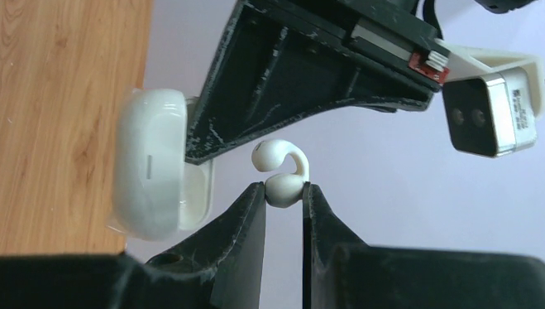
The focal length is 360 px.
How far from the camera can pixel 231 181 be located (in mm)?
681

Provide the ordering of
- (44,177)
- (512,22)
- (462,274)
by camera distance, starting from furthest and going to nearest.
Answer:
(512,22) > (44,177) > (462,274)

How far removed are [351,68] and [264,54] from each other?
4.1 centimetres

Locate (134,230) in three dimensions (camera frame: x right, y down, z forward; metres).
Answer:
(-0.058, 0.032, 0.153)

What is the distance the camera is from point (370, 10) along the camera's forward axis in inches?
5.75

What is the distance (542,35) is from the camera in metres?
0.677

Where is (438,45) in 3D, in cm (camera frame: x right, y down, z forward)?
(7.3, -4.8, 15.1)

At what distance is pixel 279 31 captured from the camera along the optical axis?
156mm

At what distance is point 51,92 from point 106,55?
6.30 inches

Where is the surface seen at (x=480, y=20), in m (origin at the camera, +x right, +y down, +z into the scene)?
(0.428, -0.275, 0.697)

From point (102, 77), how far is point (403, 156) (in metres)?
0.547

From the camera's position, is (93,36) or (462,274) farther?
(93,36)

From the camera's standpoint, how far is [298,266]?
33mm

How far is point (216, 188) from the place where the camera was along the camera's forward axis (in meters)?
0.681

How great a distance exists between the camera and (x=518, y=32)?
0.683m

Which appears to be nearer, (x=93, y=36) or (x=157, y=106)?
(x=157, y=106)

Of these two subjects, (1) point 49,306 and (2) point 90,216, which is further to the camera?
(2) point 90,216

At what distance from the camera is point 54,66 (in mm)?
484

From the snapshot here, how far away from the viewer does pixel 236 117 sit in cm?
17.2

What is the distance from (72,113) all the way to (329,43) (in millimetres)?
480

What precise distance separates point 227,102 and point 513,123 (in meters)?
0.140

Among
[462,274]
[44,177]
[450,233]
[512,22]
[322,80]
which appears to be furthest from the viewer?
[512,22]

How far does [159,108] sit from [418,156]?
1.968ft
